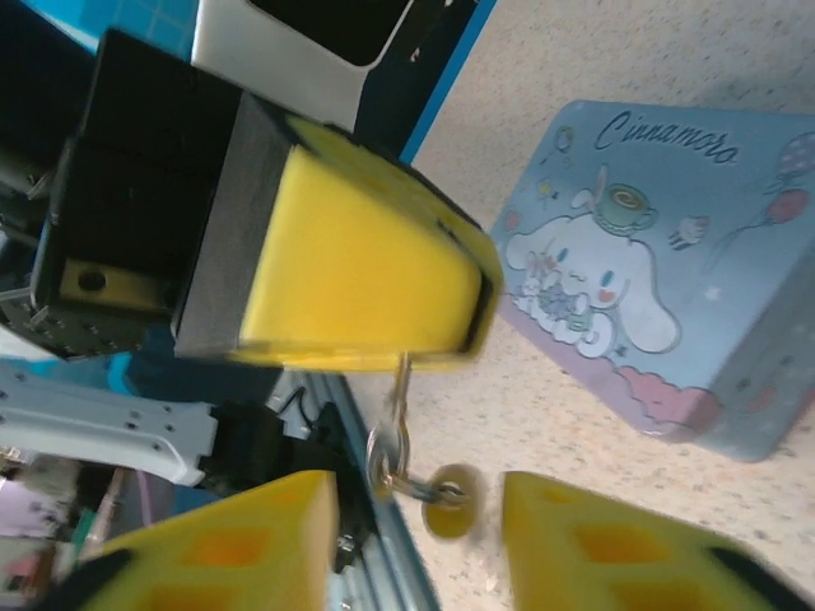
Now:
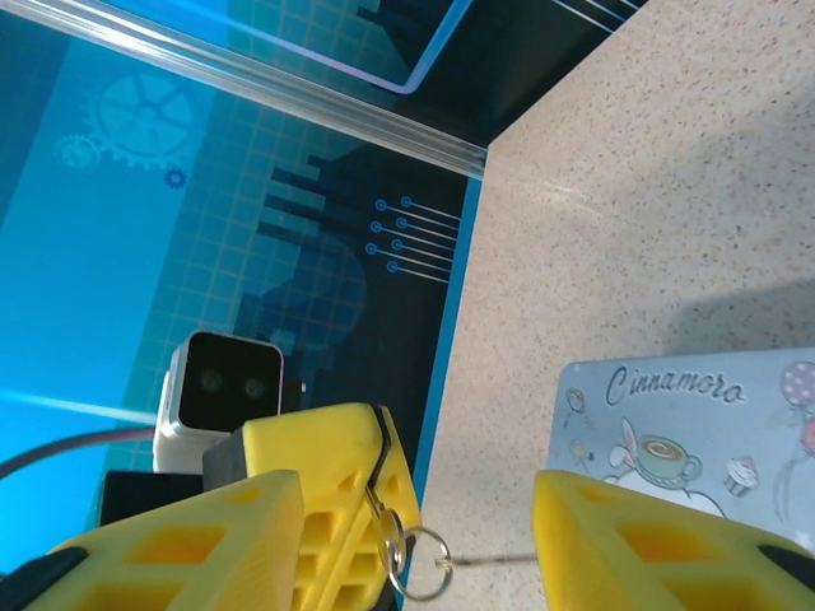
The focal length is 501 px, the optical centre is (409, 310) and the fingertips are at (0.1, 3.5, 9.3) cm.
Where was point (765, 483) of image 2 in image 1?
[708, 241]
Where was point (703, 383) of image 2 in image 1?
[702, 140]
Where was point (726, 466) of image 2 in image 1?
[680, 222]
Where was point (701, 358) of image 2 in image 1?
[715, 114]
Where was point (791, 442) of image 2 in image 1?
[756, 209]
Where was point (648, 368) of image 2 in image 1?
[654, 117]
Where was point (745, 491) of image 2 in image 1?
[685, 246]
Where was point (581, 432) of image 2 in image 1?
[555, 171]
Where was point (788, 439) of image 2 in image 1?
[755, 206]
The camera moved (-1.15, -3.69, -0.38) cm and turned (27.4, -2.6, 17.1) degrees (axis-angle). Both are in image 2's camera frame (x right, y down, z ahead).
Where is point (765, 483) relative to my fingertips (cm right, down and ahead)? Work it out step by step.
Match in image 1: (708, 241)
Lens distortion: small
Without the rotation = (708, 241) rotated by (-27.4, 2.6, -17.1) degrees = (743, 390)
Parallax in y = 390 - 483 = -93 px
Pixels from centre = 390 - 310 = 80 px
Depth = (focal length * move down - pixels from centre * move ahead) / parallax = (501 * (-3.69) - 80 * (-0.38)) / (-93) = (-1848.69 - (-30.4)) / (-93) = -1818.29 / (-93) = 19.6 cm
Right of the camera ~ 14.2 cm
Down from the camera ~ 6.9 cm
Offset = (right, down, depth) - fingertips = (14.2, 6.9, 19.6) - (0.1, 3.5, 9.3) = (14.1, 3.4, 10.3) cm
Between the fingers? no
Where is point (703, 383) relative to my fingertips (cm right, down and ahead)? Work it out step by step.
Match in image 1: (702, 140)
Lens distortion: small
Without the rotation = (702, 140) rotated by (-27.4, 2.6, -17.1) degrees = (683, 304)
Parallax in y = 304 - 383 = -79 px
Pixels from centre = 304 - 310 = -6 px
Depth = (focal length * move down - pixels from centre * move ahead) / parallax = (501 * (-3.69) - (-6) * (-0.38)) / (-79) = (-1848.69 - 2.28) / (-79) = -1850.97 / (-79) = 23.4 cm
Right of the camera ~ 13.9 cm
Down from the camera ~ 3.5 cm
Offset = (right, down, depth) - fingertips = (13.9, 3.5, 23.4) - (0.1, 3.5, 9.3) = (13.8, 0.0, 14.1) cm
Between the fingers? no
